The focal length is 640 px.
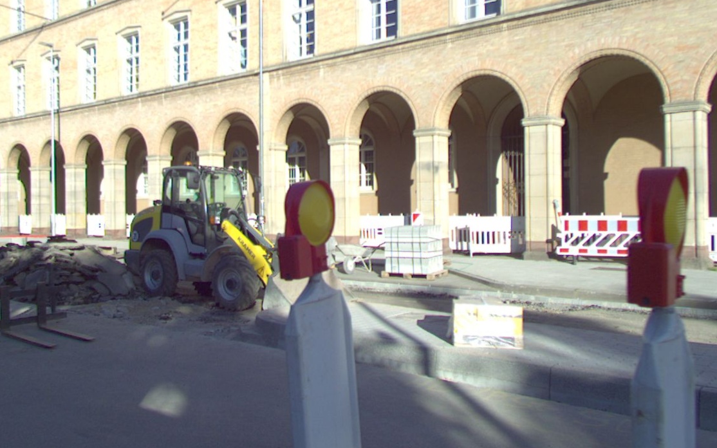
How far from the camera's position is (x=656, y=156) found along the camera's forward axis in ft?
57.3

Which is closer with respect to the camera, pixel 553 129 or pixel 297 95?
pixel 553 129

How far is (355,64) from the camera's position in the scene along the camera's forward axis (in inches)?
753

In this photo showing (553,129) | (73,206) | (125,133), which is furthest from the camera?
(73,206)

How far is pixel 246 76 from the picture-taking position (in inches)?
853

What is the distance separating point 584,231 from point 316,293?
747cm

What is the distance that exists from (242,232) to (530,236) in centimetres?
1139

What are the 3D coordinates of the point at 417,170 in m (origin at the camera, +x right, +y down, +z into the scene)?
(1.92, -1.72, 21.63)

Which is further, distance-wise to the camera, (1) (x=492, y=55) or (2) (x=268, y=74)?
(2) (x=268, y=74)

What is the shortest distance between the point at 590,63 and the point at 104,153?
1968 cm

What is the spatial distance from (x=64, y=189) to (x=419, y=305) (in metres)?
28.4

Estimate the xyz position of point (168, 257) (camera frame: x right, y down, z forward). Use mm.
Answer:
(-3351, 571, 11061)

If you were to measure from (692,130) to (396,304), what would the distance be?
24.6 ft

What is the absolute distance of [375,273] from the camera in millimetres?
15112

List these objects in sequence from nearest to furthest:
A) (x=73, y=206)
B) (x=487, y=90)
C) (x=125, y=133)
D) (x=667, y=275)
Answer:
(x=667, y=275)
(x=487, y=90)
(x=125, y=133)
(x=73, y=206)

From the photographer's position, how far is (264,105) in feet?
69.7

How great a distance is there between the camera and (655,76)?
17.4m

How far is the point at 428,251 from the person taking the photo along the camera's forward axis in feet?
44.1

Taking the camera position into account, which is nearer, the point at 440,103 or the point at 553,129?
the point at 553,129

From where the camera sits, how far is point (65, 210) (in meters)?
28.3

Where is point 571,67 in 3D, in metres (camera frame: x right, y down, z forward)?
(4.91, -3.57, 15.51)

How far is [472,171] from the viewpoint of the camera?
807 inches

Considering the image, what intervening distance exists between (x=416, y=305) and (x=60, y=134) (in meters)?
23.4
